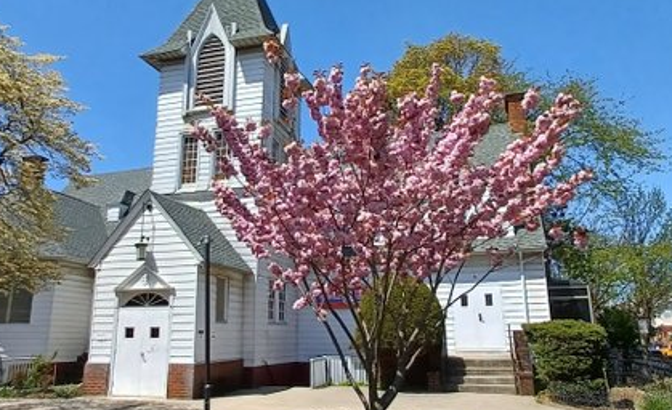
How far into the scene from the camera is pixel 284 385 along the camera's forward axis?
17195 mm

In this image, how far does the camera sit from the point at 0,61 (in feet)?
38.6

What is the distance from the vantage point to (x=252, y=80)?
58.8 ft

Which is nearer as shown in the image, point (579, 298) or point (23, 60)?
point (23, 60)

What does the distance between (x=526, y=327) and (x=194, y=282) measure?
29.3 feet

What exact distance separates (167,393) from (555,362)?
9.55 meters

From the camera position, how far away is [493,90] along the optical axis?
7.38 m

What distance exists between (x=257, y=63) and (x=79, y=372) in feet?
37.9

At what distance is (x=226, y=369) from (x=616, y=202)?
22432 millimetres

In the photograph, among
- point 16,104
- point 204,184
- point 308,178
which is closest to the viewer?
point 308,178

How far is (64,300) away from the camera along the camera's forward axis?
17147 millimetres

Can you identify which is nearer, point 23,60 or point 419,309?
point 23,60

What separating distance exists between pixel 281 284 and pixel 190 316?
6763mm

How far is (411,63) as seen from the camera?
30.5m

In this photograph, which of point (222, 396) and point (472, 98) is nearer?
point (472, 98)

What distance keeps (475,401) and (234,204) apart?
875 cm

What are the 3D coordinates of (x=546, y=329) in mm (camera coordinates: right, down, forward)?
(5235, 3105, 14880)

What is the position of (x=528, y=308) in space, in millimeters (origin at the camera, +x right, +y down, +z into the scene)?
(5748, 3094, 17746)

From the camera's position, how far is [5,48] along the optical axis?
11982 mm

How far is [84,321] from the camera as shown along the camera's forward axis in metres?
17.9

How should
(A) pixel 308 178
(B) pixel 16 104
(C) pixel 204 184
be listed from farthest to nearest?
(C) pixel 204 184, (B) pixel 16 104, (A) pixel 308 178

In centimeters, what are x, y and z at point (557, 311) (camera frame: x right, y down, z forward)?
(746, 360, 2014)

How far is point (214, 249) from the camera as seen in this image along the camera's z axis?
15.4 meters
